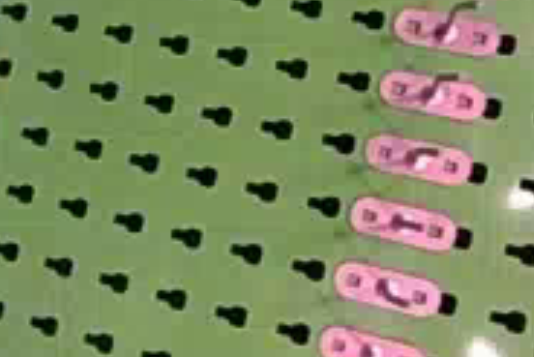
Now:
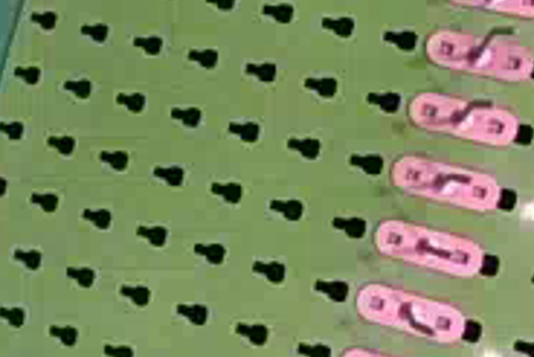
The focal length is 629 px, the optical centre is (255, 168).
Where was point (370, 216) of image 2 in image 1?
[344, 195]
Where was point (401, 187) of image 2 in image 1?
[374, 164]
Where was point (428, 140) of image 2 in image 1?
[398, 118]
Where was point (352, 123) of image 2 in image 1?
[324, 103]
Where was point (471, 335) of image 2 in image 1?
[447, 308]
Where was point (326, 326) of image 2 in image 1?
[304, 305]
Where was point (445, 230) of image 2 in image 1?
[419, 206]
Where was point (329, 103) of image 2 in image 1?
[300, 84]
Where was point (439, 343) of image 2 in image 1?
[416, 317]
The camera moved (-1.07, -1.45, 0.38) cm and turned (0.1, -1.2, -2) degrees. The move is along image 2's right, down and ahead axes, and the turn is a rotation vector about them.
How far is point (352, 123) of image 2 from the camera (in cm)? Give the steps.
Match in image 1: (324, 103)
Lens distortion: small
With the camera's turn undone = (324, 103) rotated by (-0.1, 1.2, 2) degrees = (340, 107)
Shift in y = 107 - 123 = -16 px
Pixels from centre = 107 - 168 = -61 px
Depth = (focal length · move down - pixels from centre · move ahead) / shift = (629 · (-1.45) - (-61) · 0.38) / (-16) = (-912.05 - (-23.18)) / (-16) = -888.87 / (-16) = 55.6 cm
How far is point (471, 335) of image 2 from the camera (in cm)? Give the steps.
Match in image 1: (447, 308)
Lens distortion: small
With the camera's turn undone = (447, 308) rotated by (-0.1, 1.2, 2) degrees = (456, 317)
Shift in y = 317 - 335 = -18 px
Pixels from centre = 317 - 168 = 149 px
Depth = (focal length · move down - pixels from centre · move ahead) / shift = (629 · (-1.45) - 149 · 0.38) / (-18) = (-912.05 - 56.62) / (-18) = -968.67 / (-18) = 53.8 cm
